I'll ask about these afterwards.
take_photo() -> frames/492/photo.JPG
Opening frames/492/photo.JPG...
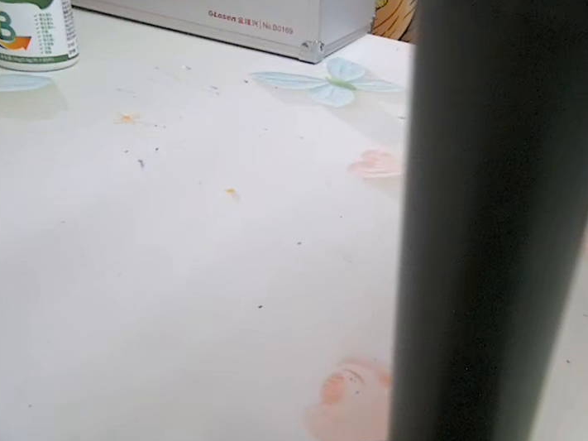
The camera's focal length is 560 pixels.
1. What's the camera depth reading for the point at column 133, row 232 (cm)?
26.3 centimeters.
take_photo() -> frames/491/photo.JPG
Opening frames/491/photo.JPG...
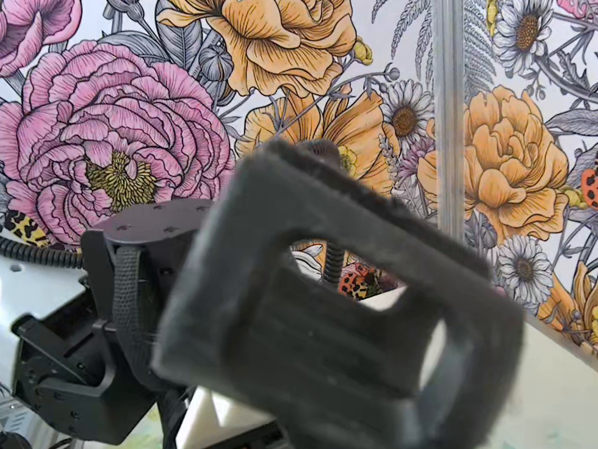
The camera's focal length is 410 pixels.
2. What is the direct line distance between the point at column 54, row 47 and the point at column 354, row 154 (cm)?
47.7 centimeters.
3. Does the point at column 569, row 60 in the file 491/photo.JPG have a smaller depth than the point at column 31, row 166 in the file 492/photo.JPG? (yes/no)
No.
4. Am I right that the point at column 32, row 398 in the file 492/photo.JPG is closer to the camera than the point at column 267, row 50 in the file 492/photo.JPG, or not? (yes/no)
Yes.
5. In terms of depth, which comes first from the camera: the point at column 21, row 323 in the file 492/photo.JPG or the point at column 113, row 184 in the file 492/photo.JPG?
The point at column 21, row 323 in the file 492/photo.JPG.
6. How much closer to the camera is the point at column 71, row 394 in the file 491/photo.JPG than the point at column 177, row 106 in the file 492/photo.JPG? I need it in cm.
16.0 centimeters.
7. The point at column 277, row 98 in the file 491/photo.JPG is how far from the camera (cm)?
70.0 centimeters.
